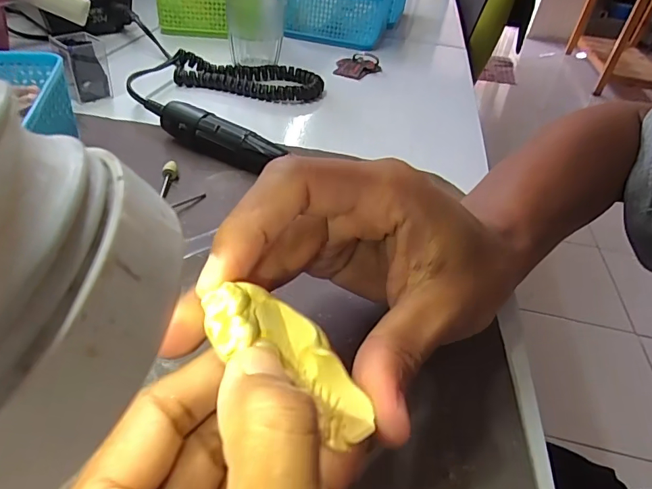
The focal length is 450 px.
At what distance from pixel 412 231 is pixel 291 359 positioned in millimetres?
62

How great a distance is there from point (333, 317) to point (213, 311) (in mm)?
117

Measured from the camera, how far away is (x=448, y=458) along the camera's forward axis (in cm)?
18.0

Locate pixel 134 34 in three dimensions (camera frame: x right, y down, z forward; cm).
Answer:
(-23.6, -26.0, 54.5)

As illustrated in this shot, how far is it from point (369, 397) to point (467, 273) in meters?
0.06

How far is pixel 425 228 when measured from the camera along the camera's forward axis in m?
0.16

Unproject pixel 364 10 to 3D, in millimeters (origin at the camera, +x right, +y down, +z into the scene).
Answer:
(47, -288, 558)

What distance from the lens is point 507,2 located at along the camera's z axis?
962mm

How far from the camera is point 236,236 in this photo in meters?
0.12

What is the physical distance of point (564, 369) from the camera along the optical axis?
44.82 inches

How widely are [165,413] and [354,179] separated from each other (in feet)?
0.29

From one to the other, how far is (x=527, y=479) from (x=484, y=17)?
39.73 inches

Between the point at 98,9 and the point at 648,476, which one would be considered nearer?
the point at 98,9

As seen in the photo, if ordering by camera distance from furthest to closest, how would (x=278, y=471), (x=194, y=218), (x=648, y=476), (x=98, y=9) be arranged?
1. (x=648, y=476)
2. (x=98, y=9)
3. (x=194, y=218)
4. (x=278, y=471)

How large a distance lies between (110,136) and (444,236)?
290 millimetres

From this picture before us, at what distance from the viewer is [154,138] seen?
348mm

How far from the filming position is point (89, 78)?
39.2cm

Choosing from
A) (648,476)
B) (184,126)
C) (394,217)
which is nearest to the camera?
(394,217)

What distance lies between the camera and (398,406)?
127 millimetres

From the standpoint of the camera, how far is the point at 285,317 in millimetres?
135

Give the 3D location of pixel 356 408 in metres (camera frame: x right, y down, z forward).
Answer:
(0.008, 0.046, 0.129)

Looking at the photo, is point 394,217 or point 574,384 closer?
point 394,217

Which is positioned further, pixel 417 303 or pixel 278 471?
pixel 417 303
